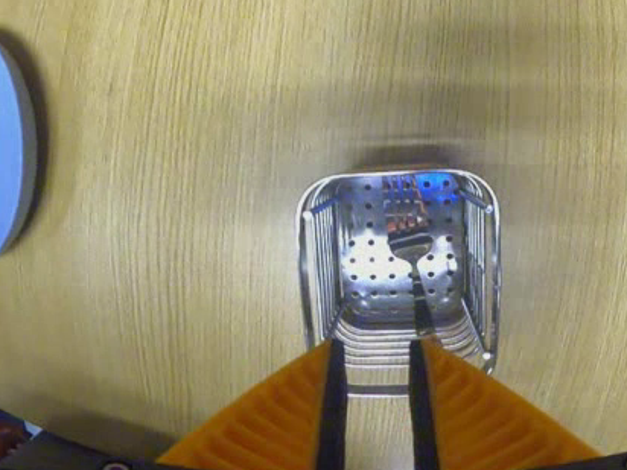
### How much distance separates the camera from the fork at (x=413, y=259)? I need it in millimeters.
The fork at (x=413, y=259) sits about 275 millimeters away.

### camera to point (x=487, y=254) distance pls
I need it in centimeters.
Its depth is about 26 centimeters.

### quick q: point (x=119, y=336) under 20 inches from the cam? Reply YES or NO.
YES

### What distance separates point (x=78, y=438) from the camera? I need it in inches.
15 inches.

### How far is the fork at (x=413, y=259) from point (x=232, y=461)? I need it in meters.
That's roughly 0.20 meters.

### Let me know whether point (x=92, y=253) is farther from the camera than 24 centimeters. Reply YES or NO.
YES

